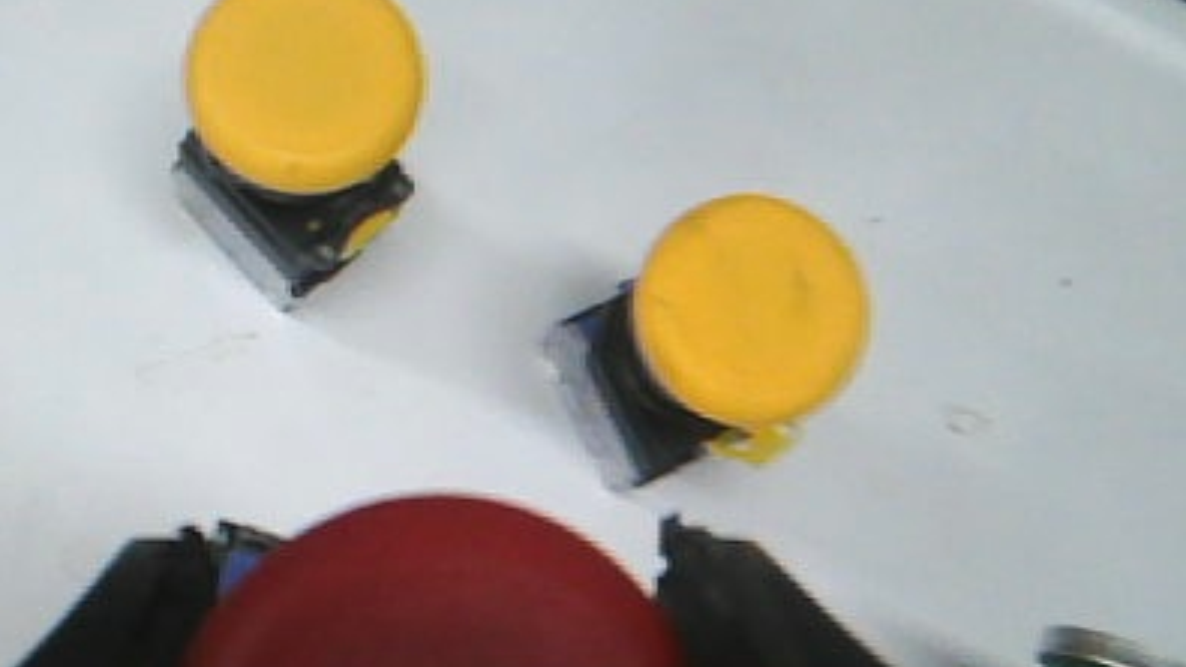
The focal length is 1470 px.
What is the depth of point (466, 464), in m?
0.295
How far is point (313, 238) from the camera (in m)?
0.262
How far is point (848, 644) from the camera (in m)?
0.100
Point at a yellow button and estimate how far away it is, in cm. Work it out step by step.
Position in the image: (307, 64)
Edge pixels: (187, 79), (421, 79)
Span in pixels = 421 - 187 = 234 px
Real span: about 3.7 cm
Depth = focal length * real span / span in pixels = 1470 * 3.7 / 234 = 23.2 cm
